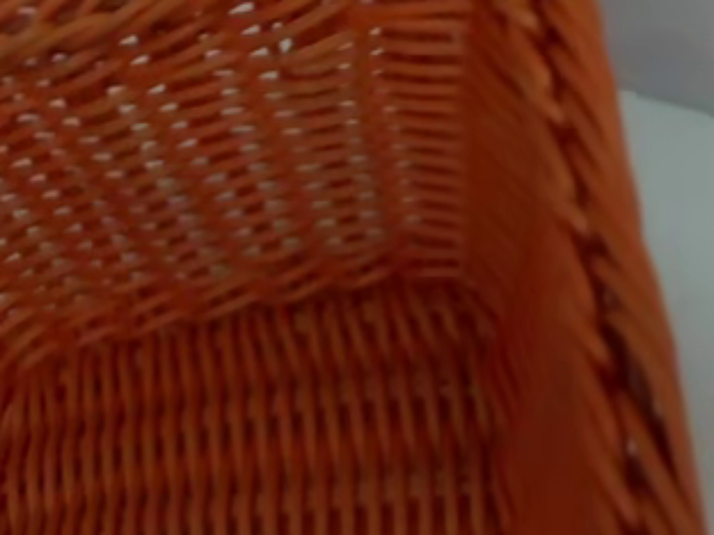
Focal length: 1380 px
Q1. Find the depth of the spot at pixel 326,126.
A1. About 28.5 cm

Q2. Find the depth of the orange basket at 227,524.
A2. About 30.4 cm

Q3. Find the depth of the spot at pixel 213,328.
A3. About 33.3 cm

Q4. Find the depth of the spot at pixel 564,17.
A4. About 23.2 cm

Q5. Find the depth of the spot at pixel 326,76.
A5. About 27.4 cm

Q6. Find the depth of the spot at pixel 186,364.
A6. About 32.9 cm

